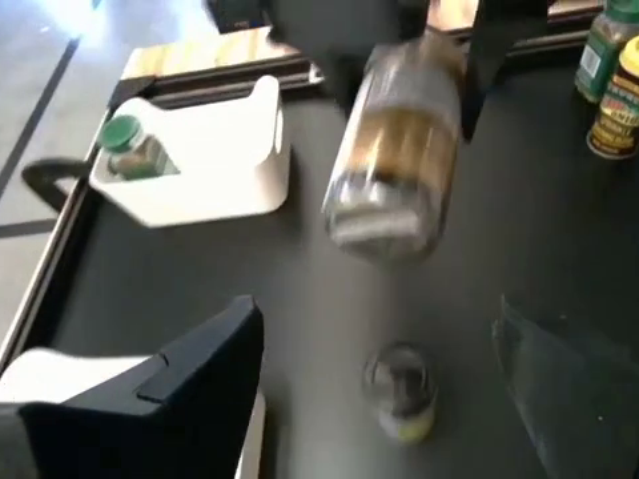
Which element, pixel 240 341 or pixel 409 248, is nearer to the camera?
pixel 240 341

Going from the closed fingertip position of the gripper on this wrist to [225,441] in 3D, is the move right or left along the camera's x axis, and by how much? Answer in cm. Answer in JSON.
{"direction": "left", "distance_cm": 3.2}

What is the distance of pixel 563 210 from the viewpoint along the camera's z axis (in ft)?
1.348

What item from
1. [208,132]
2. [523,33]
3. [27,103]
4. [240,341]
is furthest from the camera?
[27,103]

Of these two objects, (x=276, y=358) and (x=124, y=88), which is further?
(x=124, y=88)

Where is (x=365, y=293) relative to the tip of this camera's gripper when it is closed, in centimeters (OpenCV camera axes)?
(2.9, 3.1, 30.0)

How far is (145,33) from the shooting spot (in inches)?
99.01

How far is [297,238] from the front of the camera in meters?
0.462

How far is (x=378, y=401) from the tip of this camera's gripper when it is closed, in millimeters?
161

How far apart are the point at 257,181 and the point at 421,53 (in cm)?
26.3

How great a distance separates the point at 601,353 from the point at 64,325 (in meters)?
0.512

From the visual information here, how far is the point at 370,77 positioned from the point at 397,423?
20.3cm

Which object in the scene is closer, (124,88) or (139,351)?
(139,351)

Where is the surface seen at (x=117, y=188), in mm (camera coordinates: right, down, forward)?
(-202, -51, 442)

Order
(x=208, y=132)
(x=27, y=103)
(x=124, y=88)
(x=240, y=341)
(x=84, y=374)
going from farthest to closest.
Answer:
(x=27, y=103)
(x=124, y=88)
(x=208, y=132)
(x=84, y=374)
(x=240, y=341)

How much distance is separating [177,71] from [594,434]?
70.2 cm

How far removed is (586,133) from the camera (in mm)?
455

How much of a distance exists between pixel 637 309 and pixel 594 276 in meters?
0.041

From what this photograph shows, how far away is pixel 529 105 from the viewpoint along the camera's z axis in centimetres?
49.4

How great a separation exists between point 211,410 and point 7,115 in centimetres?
285.1

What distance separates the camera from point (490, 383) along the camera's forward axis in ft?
1.114

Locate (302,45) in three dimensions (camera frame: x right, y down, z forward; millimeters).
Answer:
(-8, -94, 209)

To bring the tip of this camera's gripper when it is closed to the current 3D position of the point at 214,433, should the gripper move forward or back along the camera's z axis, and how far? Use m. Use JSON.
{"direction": "back", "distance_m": 0.034}

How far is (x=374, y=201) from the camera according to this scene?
177 millimetres

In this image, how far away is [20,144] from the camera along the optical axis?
7.015 ft

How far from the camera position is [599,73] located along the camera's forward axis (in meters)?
0.445

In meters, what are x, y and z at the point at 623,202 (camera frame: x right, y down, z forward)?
(0.295, -0.035, 0.401)
